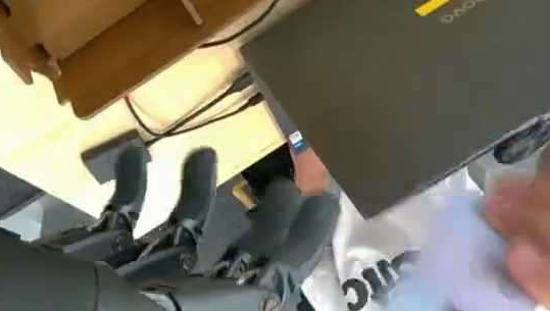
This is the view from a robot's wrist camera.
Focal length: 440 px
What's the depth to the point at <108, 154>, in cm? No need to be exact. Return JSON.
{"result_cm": 48}
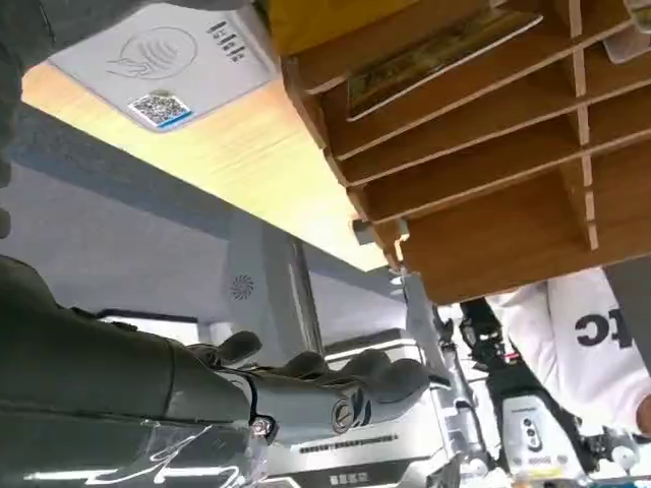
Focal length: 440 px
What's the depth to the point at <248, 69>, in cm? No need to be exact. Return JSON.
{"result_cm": 21}
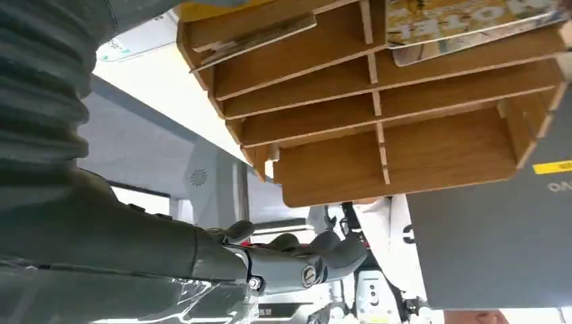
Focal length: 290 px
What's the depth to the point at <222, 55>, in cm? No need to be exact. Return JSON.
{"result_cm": 16}
